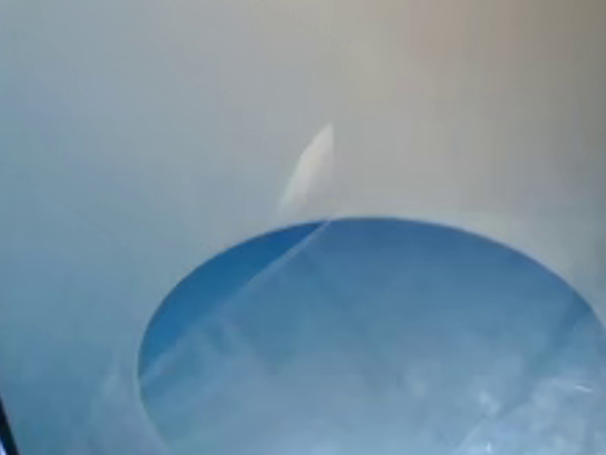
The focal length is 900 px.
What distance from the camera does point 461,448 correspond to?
3.37 inches

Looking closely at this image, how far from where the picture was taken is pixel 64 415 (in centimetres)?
8.7

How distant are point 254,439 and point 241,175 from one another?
0.029 meters

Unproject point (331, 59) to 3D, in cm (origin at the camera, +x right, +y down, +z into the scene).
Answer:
(0.2, -1.2, 6.4)

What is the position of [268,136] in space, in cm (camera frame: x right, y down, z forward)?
(-0.2, -0.7, 6.8)

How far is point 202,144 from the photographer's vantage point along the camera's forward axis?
0.227 feet

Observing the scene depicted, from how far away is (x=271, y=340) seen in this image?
80 mm

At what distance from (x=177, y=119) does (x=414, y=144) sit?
0.018m

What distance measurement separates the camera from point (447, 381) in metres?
0.081

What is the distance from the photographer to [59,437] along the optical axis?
8.9 cm

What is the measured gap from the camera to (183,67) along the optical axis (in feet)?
0.215

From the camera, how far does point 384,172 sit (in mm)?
69

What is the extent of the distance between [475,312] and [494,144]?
17 millimetres

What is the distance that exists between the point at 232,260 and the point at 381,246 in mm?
12

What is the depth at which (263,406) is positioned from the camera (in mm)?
85

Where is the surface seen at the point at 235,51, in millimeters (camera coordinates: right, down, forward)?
(-5, -13, 64)

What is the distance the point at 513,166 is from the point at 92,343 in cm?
4.0
